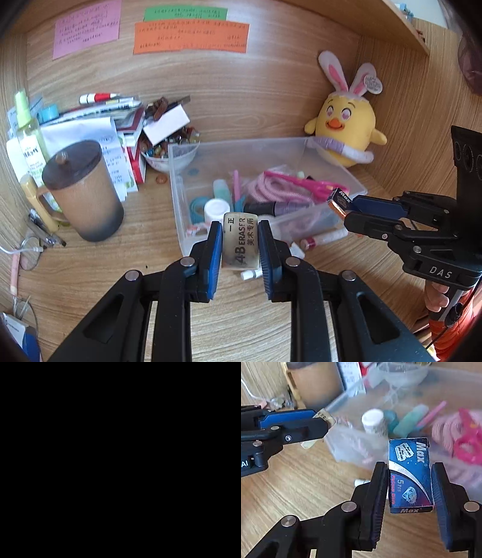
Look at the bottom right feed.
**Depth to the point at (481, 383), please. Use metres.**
0.218

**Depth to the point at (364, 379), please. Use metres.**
0.271

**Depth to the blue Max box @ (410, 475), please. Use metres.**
0.120

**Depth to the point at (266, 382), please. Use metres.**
0.458

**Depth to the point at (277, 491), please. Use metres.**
0.281

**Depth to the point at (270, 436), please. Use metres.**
0.135

